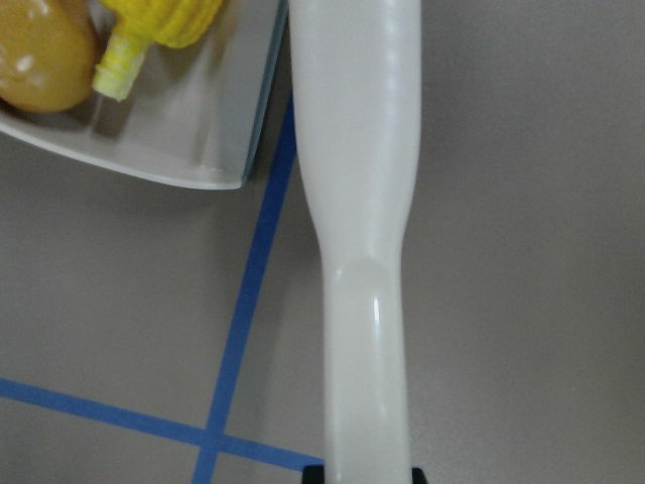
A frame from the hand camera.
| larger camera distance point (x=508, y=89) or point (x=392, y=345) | point (x=508, y=89) |
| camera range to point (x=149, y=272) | 239 millimeters |
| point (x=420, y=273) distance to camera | 237 millimeters |
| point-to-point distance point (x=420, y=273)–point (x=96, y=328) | 170 millimeters |
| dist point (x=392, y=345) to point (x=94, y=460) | 208 millimeters |
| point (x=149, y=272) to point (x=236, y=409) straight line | 85 millimeters |
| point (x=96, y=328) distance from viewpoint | 243 millimeters |
